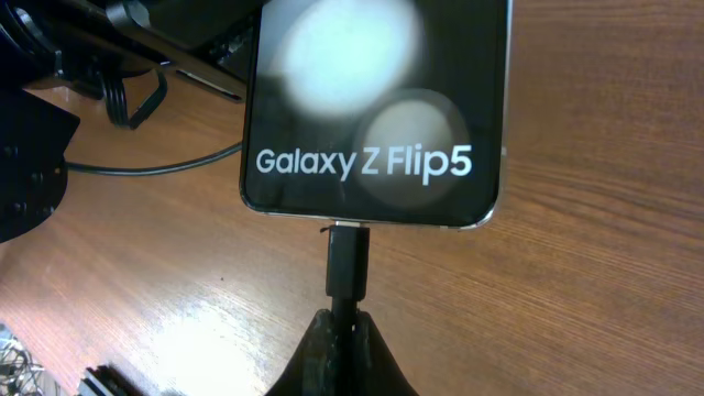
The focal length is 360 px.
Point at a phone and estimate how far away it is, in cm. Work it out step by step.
Pixel: (377, 91)
Opposite edges: (247, 99), (503, 115)
Apparent span = √((503 - 247)² + (115 - 99)²) = 256 px
True span ≈ 7.1 cm
Depth = focal length · true span / apparent span = 360 · 7.1 / 256 = 10.0 cm
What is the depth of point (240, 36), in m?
0.12
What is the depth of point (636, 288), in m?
0.24
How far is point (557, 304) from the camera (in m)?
0.26
